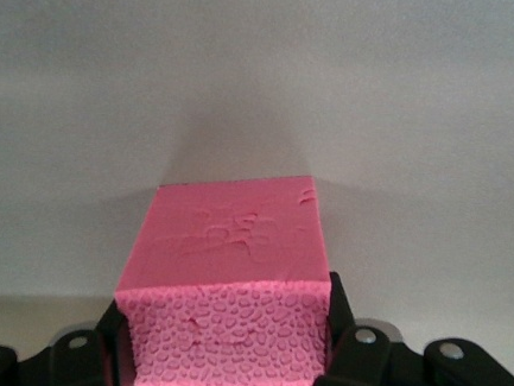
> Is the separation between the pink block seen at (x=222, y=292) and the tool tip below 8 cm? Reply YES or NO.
YES.
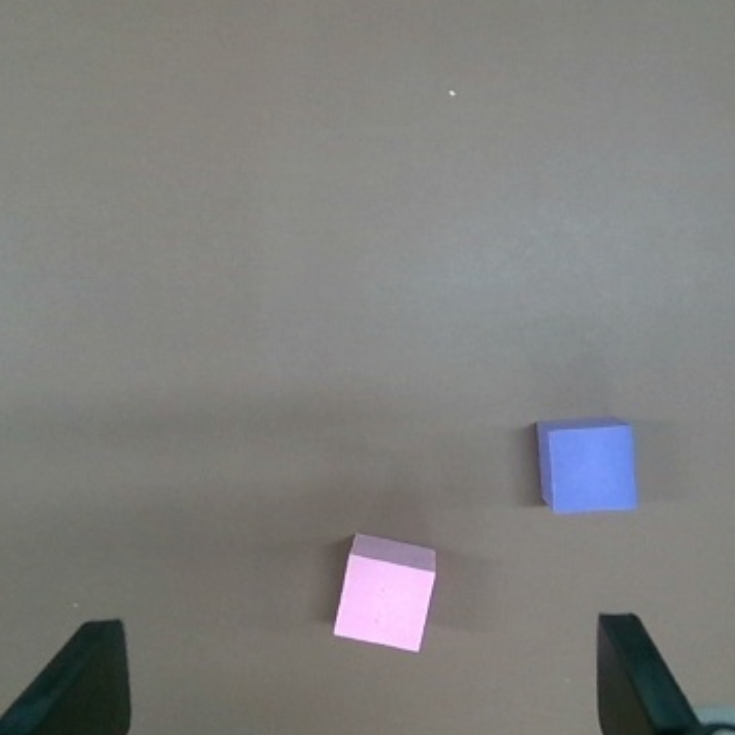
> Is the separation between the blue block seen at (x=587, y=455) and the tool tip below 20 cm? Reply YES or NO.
NO.
